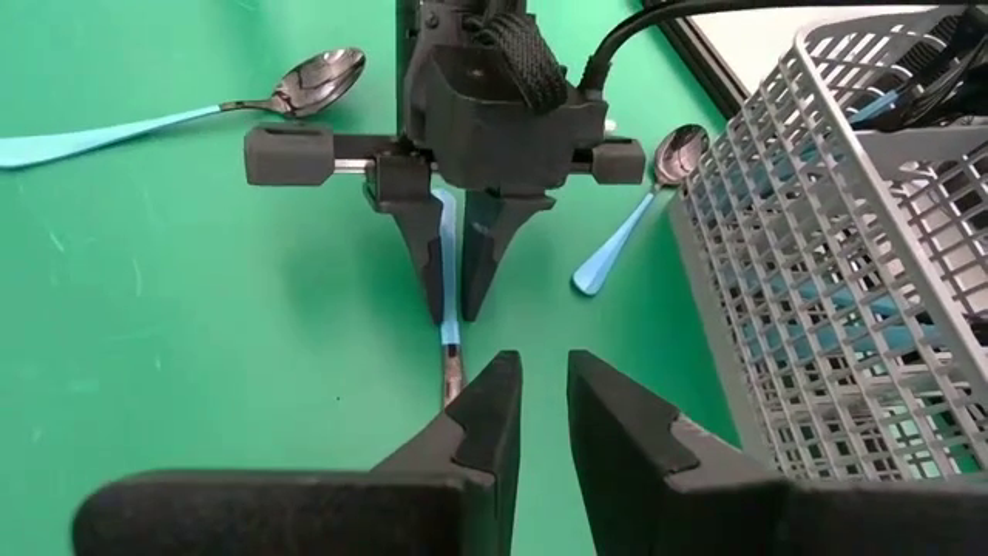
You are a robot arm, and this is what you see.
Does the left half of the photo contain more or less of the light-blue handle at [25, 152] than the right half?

More.

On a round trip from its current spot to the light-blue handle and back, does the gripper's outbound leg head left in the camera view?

Yes.

